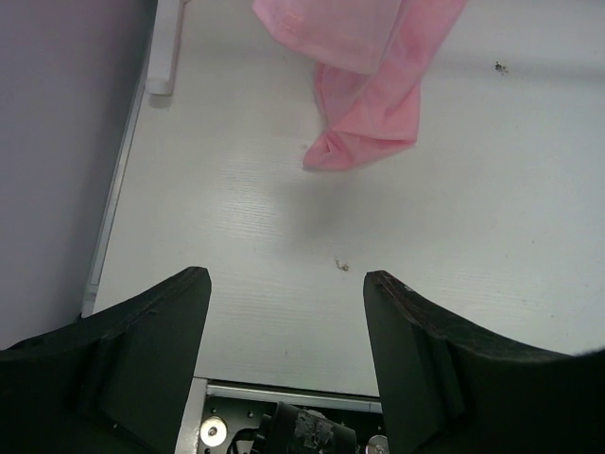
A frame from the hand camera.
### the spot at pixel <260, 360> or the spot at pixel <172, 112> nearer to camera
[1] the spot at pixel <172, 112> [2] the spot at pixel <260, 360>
2

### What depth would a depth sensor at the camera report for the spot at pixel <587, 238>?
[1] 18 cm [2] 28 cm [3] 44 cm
3

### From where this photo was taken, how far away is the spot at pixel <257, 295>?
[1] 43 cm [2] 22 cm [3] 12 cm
1

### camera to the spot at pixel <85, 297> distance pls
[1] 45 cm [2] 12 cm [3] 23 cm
1

